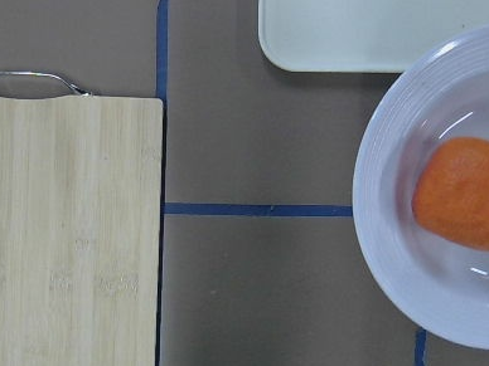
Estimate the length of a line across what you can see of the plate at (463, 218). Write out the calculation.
True span ~ 24.6 cm
Opposite edges: (463, 33), (463, 343)
Span in the image = 343 - 33 = 310 px
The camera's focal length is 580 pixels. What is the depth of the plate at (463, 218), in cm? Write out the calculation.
Depth = focal length * true span / span in the image = 580 * 24.6 / 310 = 46.0 cm
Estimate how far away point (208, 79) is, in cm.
51.6
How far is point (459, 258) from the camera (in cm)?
51.6
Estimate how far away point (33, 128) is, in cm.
50.6
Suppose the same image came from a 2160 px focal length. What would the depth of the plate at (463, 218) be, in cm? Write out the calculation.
Depth = focal length * true span / span in the image = 2160 * 24.6 / 310 = 171.4 cm
